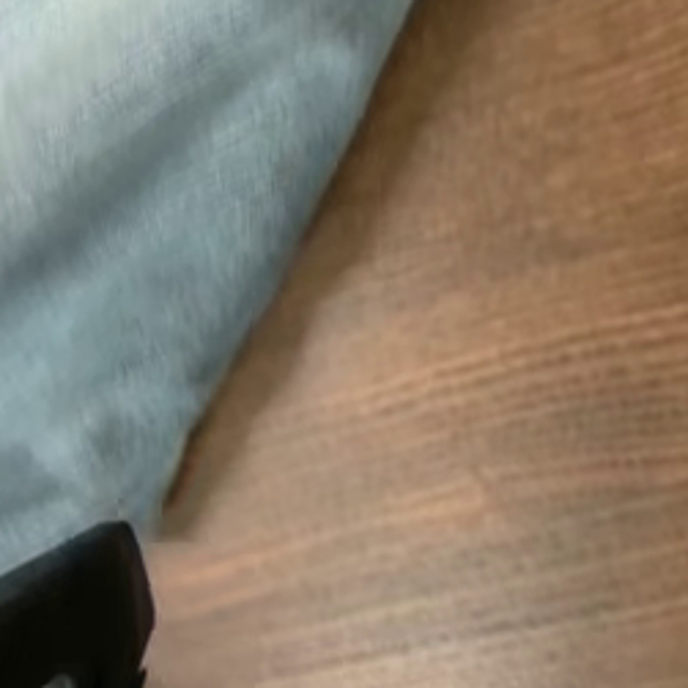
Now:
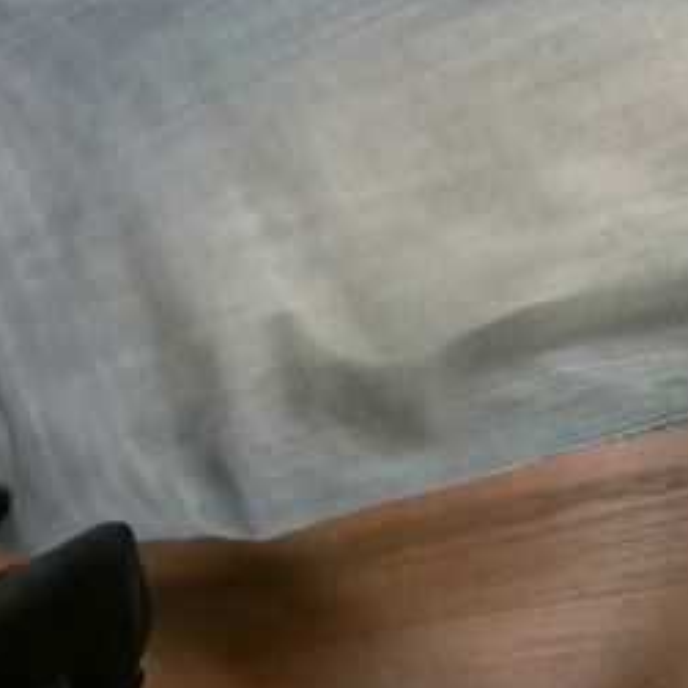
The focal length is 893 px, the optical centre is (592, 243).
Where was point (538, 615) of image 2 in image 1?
out of view
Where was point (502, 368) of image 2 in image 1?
out of view
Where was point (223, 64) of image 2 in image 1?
out of view
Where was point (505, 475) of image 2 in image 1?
out of view
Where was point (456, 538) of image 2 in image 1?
out of view
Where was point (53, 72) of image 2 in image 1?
out of view
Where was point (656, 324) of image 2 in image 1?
out of view
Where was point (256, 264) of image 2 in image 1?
out of view
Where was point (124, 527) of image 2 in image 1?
on the gripper
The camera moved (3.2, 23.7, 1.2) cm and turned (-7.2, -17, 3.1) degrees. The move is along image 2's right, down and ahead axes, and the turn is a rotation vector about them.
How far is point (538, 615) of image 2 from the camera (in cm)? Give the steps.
Match in image 1: out of view, so can't triangulate
Depth ≈ 30.8 cm
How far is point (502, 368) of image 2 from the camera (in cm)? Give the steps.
Match in image 1: out of view, so can't triangulate
Depth ≈ 27.5 cm
